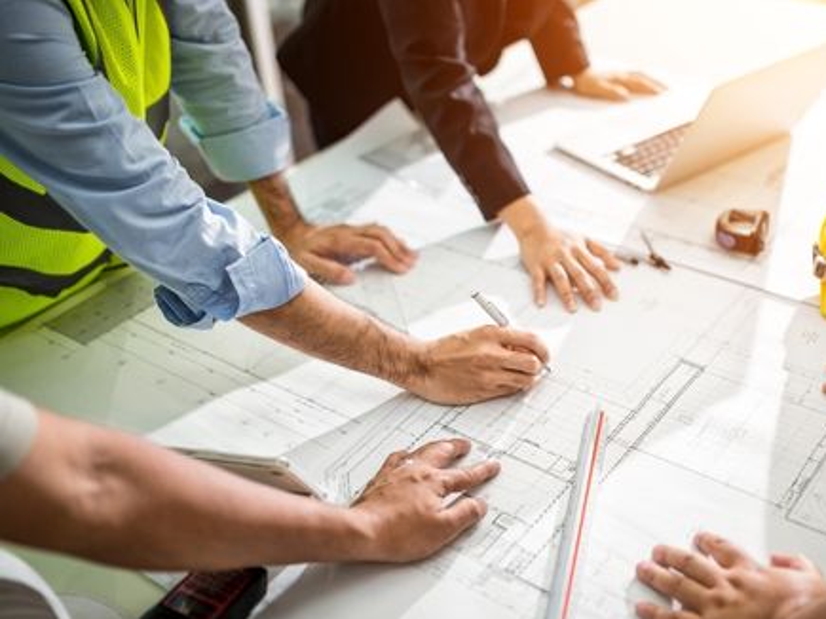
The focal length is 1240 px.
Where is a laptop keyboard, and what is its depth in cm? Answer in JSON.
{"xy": [652, 150], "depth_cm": 168.7}
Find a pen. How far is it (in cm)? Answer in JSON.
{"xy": [496, 316], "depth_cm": 139.7}
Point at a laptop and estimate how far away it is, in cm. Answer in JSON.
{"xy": [709, 122], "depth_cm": 155.3}
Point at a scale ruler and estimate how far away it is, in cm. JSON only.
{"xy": [572, 547], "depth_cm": 114.3}
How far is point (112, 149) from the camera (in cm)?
114.1
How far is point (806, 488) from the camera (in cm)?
119.1
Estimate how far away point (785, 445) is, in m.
1.236
